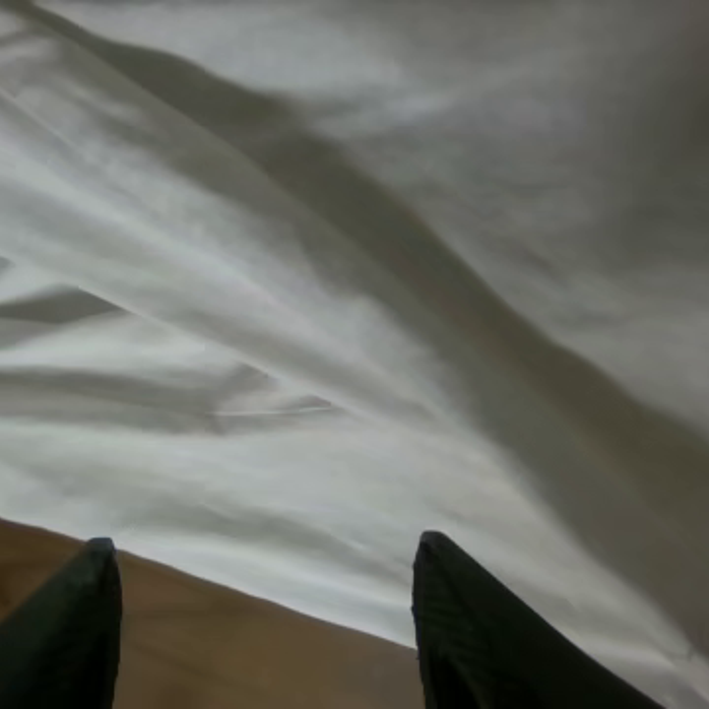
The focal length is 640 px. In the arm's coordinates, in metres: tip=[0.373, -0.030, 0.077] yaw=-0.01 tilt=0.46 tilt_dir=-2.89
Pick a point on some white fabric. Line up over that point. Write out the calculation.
White fabric: at (388, 268)
Going straight down, the gripper lands at: (414, 325)
Offset right in the image ≈ -0.008 m
Offset up in the image ≈ 0.014 m
Image right, in the arm's axes = (cos(yaw), sin(yaw)) = (cos(-0.01), sin(-0.01)) = (1.000, -0.010)
Image up, in the arm's axes = (-sin(yaw), cos(yaw)) = (0.010, 1.000)
Move = offset right × image right + offset up × image up = -0.008 × (1.000, -0.010) + 0.014 × (0.010, 1.000) = (-0.008, 0.014) m
Goal = tip + move = (0.373, -0.030) + (-0.008, 0.014) = (0.365, -0.016) m
Distance to move = √((-0.008)² + 0.014²) = 0.016 m
Lined up before moving (within 0.02 m)? 0.016 < 0.02, so yes
